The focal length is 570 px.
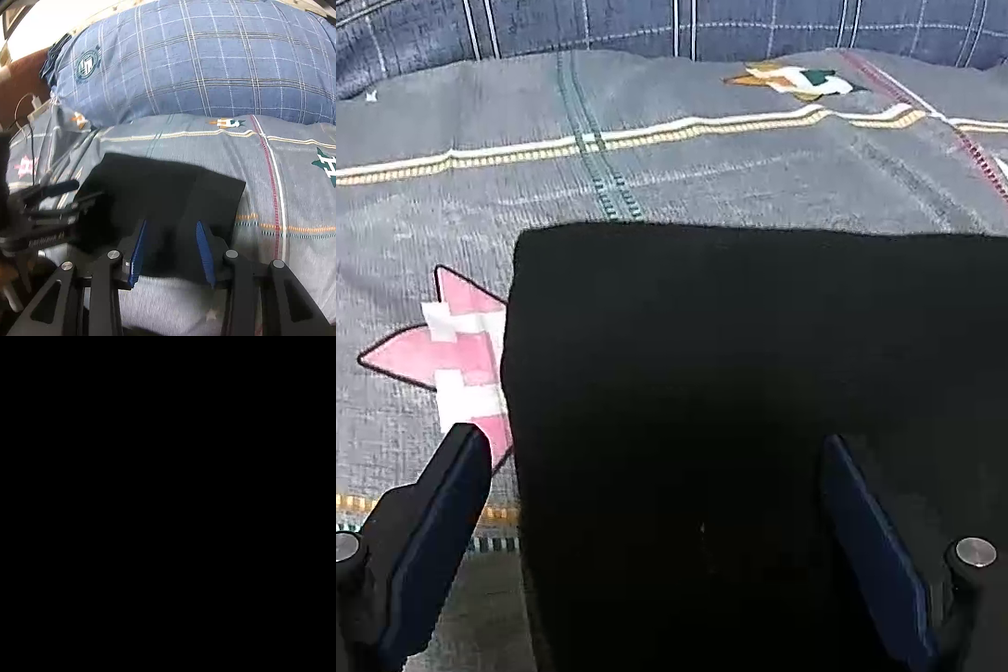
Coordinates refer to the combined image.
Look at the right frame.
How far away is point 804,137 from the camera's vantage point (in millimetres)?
305

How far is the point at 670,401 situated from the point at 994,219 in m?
0.239

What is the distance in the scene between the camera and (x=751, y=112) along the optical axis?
0.323 meters

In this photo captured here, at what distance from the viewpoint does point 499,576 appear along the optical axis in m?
0.151

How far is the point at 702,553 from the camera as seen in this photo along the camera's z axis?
12.0 cm

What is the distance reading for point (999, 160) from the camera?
12.33 inches

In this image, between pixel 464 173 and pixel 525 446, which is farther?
pixel 464 173

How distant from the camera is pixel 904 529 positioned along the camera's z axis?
83mm

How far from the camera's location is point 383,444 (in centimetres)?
17.1

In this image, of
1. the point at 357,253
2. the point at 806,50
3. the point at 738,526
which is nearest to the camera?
the point at 738,526

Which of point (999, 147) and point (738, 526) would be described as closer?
point (738, 526)

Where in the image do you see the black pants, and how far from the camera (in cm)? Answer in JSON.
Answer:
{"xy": [781, 435], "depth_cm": 13.7}

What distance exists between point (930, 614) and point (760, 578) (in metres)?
0.055

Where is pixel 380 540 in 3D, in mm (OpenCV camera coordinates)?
(-45, 32, 77)

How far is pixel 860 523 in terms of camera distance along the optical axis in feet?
0.310

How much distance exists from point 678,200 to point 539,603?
192mm

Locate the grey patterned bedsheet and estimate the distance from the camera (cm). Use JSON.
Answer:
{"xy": [753, 166], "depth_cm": 28.1}

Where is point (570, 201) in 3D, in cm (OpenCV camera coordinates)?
(-4.6, -6.1, 25.3)

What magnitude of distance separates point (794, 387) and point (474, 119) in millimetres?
255
